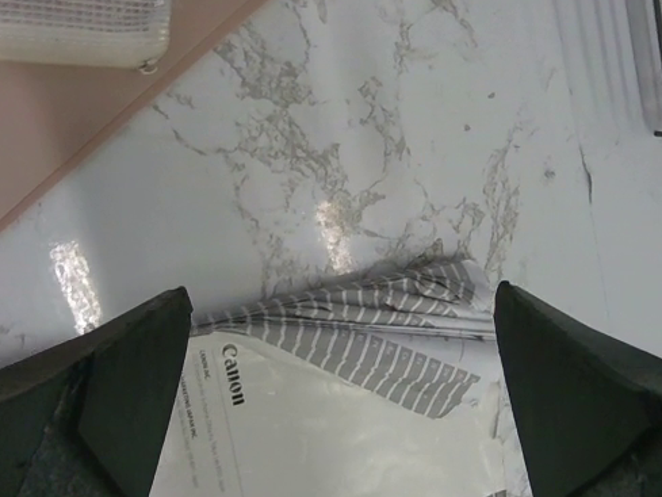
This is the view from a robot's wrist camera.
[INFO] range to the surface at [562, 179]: 29.9cm.
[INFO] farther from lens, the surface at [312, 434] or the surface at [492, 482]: The surface at [492, 482].
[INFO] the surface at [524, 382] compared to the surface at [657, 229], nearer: The surface at [524, 382].
